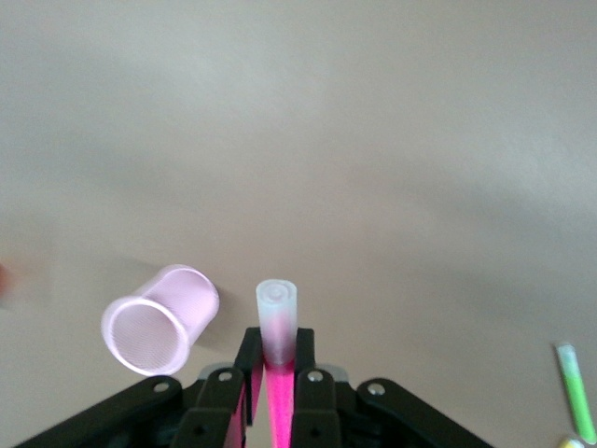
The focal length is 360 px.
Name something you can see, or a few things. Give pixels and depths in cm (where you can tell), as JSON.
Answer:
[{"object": "marker", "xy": [278, 322], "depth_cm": 13.8}, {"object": "cup", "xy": [159, 319]}]

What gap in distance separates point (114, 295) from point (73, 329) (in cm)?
9.4

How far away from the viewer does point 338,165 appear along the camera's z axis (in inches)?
15.65

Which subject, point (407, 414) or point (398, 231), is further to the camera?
point (398, 231)

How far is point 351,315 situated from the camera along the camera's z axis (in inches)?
17.45

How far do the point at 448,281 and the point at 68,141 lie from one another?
48.2 cm

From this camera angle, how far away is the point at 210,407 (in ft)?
0.32

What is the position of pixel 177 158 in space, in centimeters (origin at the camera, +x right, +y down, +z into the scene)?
(-14.4, -8.2, 42.1)

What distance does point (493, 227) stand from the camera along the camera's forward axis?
0.39 metres

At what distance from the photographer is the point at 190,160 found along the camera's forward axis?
0.42m

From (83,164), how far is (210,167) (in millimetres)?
164

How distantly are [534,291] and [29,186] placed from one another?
626mm

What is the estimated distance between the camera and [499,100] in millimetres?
358

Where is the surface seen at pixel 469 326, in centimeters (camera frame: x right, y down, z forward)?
(19.9, 11.6, 42.5)

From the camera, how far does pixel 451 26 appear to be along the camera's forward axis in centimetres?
34.7

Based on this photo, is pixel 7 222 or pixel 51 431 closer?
pixel 51 431

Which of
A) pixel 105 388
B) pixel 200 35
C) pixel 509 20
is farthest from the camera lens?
pixel 105 388

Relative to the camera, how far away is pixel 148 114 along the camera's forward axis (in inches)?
16.22
